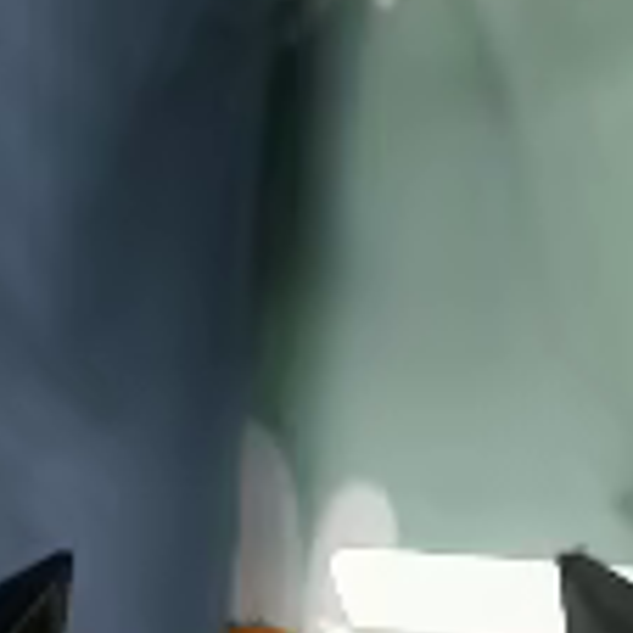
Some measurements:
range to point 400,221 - 0.178 metres
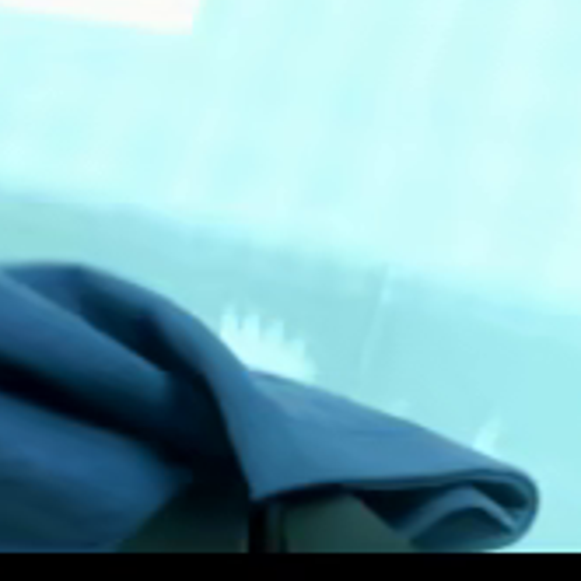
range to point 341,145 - 0.614 metres
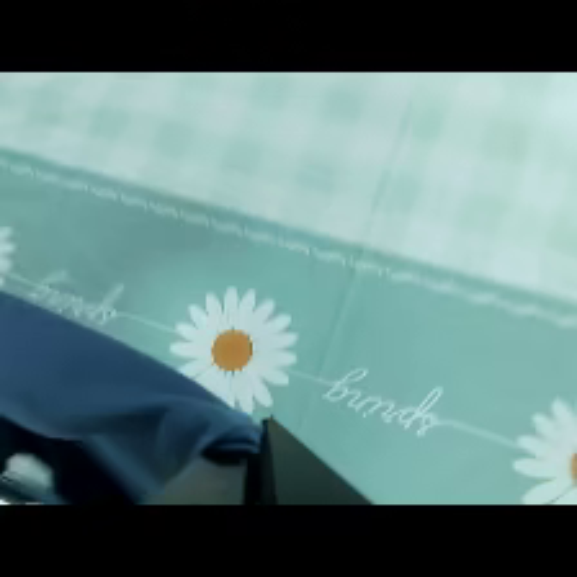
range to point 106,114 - 0.646 metres
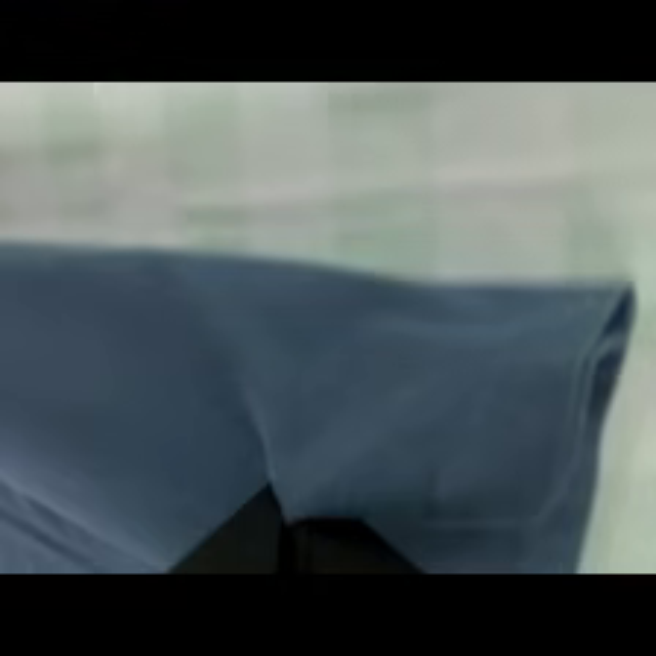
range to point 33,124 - 0.326 metres
